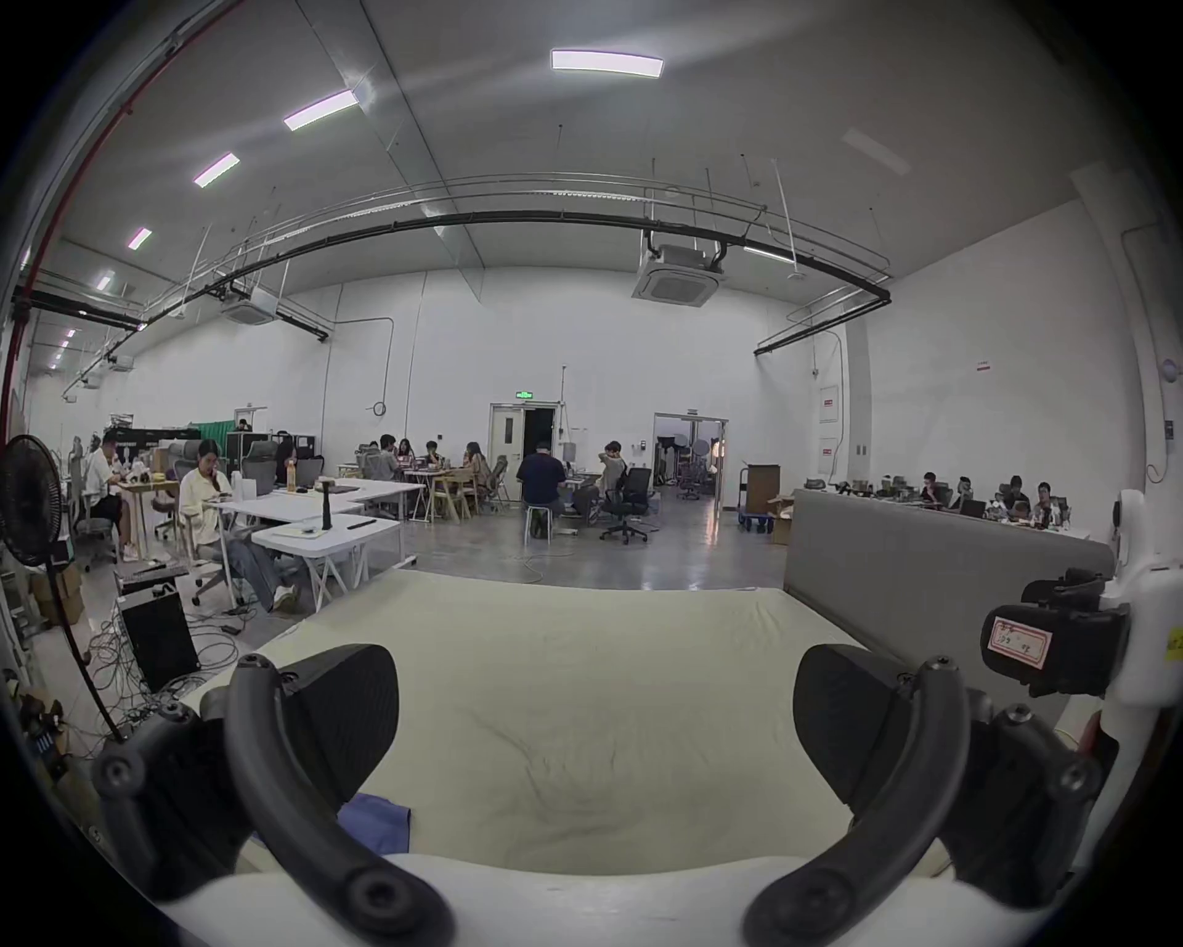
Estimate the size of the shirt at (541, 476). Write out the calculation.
Real size: about 59.0 cm
Edge pixels: (541, 454), (541, 504)
Apparent size = 504 - 454 = 50 px
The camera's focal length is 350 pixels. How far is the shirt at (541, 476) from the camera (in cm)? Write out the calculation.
Distance = focal length * real size / apparent size = 350 * 59.0 / 50 = 413.0 cm
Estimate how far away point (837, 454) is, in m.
6.726
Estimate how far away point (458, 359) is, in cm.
714.4
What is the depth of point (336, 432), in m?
7.085
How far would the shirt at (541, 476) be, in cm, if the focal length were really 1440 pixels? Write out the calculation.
Distance = focal length * real size / apparent size = 1440 * 59.0 / 50 = 1699.2 cm
